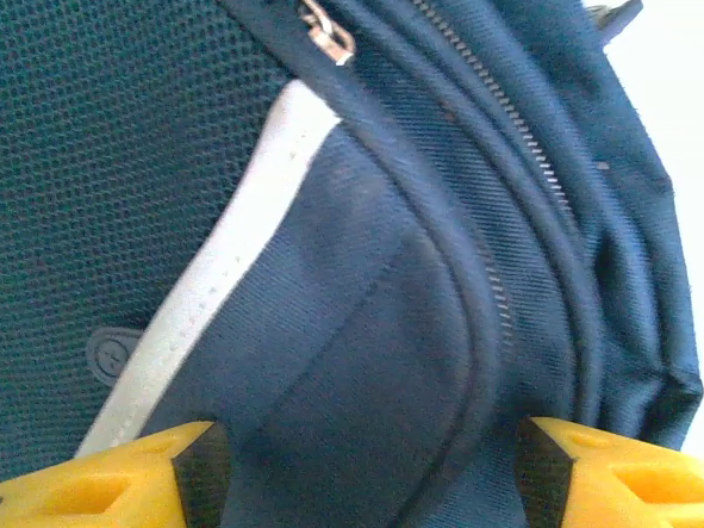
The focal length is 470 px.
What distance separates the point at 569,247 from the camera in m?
0.091

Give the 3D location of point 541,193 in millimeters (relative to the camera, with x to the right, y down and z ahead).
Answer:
(37, -14, 89)

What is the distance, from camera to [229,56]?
76 millimetres

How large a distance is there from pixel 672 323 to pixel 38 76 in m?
0.132

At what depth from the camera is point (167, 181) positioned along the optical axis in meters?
0.084

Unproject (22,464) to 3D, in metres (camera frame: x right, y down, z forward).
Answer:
(-0.077, 0.047, 0.108)

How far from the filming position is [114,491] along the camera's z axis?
7.1 cm

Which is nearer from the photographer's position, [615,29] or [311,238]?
[311,238]

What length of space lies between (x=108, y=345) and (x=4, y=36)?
0.058 metres

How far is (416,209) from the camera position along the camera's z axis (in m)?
0.082

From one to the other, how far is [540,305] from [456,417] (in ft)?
0.093

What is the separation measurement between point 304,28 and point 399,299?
0.050m

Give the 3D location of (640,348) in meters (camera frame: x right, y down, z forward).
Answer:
(0.062, 0.018, 0.097)

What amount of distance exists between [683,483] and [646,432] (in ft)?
0.133

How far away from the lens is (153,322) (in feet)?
0.298

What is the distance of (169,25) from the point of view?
0.076 m

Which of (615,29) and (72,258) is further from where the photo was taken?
(615,29)

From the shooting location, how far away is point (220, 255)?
0.086m

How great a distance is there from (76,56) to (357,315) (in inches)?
2.63

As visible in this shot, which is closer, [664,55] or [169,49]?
[169,49]

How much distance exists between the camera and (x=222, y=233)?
0.277 feet
